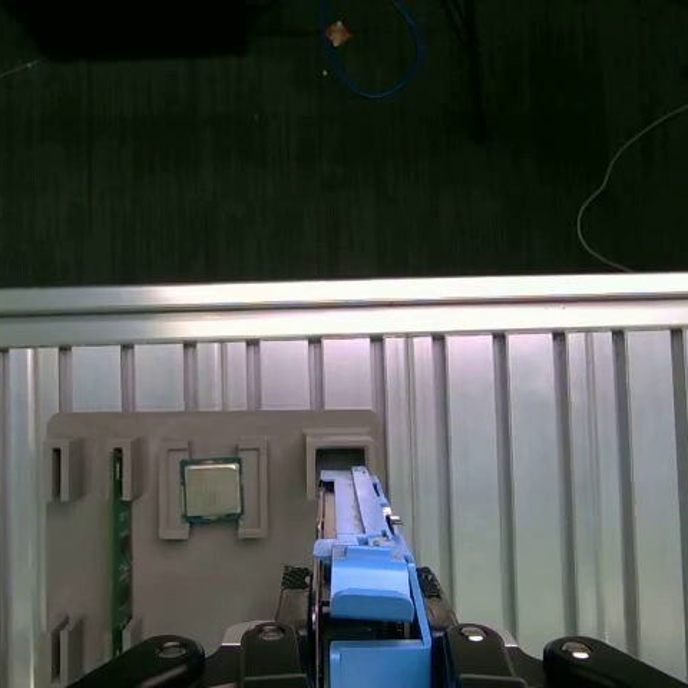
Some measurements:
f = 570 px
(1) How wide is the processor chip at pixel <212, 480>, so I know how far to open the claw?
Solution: Around 35 mm.
